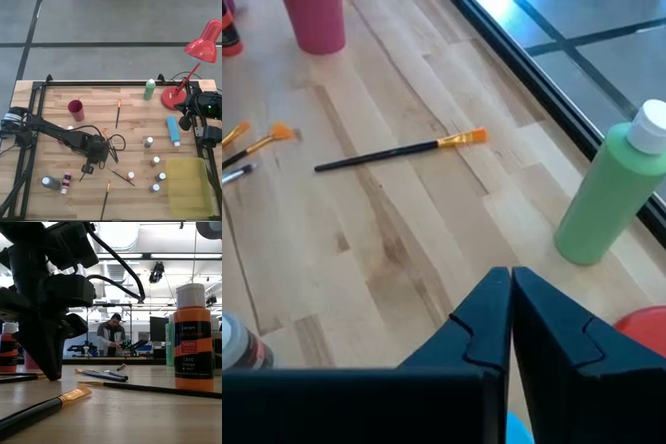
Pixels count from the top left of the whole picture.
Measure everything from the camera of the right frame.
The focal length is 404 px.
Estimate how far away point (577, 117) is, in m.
0.465
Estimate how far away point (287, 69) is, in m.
0.475
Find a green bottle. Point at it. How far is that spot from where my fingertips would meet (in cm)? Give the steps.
Where the fingertips would meet: pixel (519, 287), depth ≈ 10.9 cm
Green bottle: pixel (616, 185), depth ≈ 28.4 cm
Forward = object depth - fingertip depth = 28.4 - 10.9 = 17.5 cm
Right of the fingertips ≈ 8.5 cm
Down from the fingertips ≈ -4.2 cm
Straight-line distance = √(forward² + right² + down²) = √(17.5² + 8.5² + (-4.2)²) = 19.9 cm
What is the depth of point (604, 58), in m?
2.033
